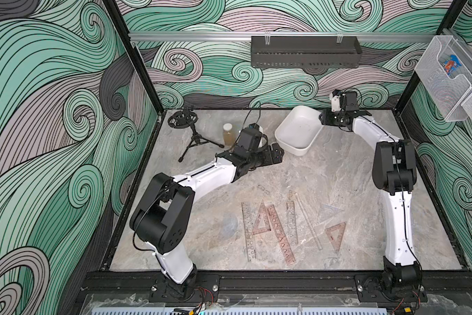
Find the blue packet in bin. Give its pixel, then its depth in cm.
(453, 62), 85.1 cm
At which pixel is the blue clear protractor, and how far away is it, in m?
(229, 223), 0.883 m
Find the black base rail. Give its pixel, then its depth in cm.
(95, 282), 76.3 cm
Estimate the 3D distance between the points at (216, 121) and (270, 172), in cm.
37.7
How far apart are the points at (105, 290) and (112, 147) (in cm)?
44.9
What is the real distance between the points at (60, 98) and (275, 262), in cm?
78.3
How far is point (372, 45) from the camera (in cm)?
102.1
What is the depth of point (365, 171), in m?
1.016
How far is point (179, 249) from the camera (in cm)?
56.1
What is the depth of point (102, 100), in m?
0.859
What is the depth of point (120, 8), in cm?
90.3
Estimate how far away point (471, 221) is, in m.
0.842
